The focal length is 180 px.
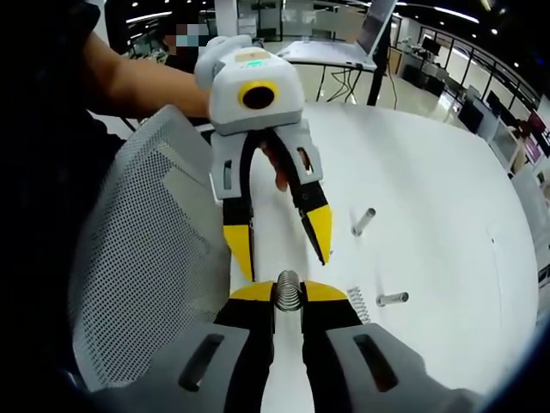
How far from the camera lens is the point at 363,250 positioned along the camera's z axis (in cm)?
23.2

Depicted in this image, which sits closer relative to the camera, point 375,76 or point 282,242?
point 282,242

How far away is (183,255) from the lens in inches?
8.57

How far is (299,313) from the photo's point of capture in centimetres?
19.1

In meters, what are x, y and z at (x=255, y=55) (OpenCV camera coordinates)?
(-0.018, -0.100, 0.093)

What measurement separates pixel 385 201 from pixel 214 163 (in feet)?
0.882

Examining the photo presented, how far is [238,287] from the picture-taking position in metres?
0.212

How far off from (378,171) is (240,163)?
10.94 inches

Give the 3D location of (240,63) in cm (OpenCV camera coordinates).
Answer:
(-2.7, -8.9, 8.9)

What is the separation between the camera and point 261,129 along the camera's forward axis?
148 millimetres

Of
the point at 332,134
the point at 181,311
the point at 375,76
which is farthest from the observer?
the point at 375,76

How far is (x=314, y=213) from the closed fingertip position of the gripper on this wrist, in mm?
60

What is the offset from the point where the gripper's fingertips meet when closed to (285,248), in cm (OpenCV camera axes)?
(0.1, -0.1, 11.5)

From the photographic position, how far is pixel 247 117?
4.83 inches

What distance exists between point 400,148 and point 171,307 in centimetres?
52.8

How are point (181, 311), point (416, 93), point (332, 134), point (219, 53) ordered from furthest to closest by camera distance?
point (416, 93)
point (332, 134)
point (181, 311)
point (219, 53)

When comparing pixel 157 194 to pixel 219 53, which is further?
pixel 157 194

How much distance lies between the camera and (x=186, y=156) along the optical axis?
0.757ft

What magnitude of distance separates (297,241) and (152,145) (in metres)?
0.226

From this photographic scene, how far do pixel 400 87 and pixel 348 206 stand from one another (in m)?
4.093

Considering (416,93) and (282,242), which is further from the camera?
(416,93)

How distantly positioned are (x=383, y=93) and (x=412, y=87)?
177.5cm

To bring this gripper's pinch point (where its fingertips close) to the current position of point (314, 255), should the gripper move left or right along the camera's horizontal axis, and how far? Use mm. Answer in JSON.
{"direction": "right", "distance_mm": 40}

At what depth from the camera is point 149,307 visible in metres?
0.137

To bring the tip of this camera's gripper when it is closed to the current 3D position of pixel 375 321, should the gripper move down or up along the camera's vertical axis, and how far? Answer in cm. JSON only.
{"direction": "down", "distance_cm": 9.0}

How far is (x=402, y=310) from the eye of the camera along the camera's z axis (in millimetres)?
176

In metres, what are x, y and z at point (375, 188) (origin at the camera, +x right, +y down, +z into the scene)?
(0.165, -0.027, 0.291)
